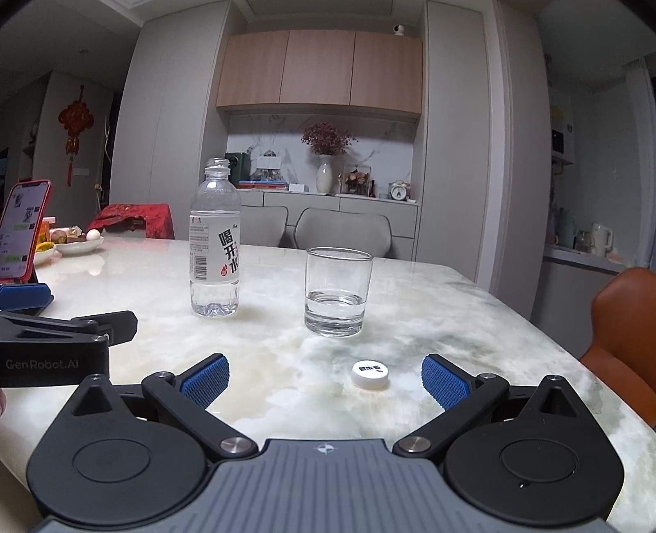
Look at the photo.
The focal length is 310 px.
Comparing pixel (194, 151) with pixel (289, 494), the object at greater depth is pixel (194, 151).
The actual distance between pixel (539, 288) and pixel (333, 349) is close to 165 cm.
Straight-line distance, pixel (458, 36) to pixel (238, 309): 195 cm.
